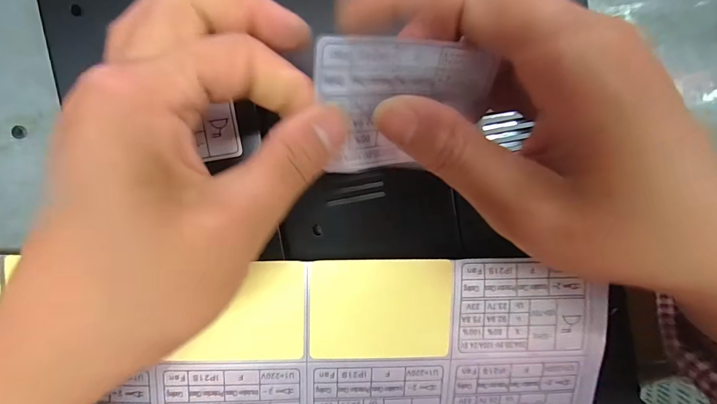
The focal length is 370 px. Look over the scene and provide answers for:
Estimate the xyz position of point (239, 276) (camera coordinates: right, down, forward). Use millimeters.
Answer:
(-37, 23, 112)

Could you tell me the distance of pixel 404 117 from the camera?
12.7 centimetres

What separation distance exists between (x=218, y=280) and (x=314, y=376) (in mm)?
102

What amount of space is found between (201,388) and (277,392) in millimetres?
37

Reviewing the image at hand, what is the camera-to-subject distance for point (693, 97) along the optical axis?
0.253 metres

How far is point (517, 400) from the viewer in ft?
0.661

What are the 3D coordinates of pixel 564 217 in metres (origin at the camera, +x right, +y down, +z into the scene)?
(0.062, 0.004, 0.114)

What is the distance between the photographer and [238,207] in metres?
0.103

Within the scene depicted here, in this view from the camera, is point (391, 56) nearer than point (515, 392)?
Yes

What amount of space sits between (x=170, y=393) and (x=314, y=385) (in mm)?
70

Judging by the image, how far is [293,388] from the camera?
0.600 ft

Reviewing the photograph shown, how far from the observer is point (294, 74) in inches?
4.93

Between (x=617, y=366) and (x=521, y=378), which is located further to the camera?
(x=617, y=366)

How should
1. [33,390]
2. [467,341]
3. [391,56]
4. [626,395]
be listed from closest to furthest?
[33,390], [391,56], [467,341], [626,395]

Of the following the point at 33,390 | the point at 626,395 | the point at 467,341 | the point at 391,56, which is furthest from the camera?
the point at 626,395

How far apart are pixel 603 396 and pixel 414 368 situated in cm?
15.0

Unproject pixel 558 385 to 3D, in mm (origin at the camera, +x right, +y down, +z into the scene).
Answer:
(105, 97, 202)

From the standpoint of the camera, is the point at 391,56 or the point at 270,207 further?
the point at 391,56

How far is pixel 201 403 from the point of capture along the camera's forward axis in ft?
0.588

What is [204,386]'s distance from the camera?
177mm

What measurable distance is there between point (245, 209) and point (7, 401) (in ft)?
0.265

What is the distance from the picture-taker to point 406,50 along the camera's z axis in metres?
0.134
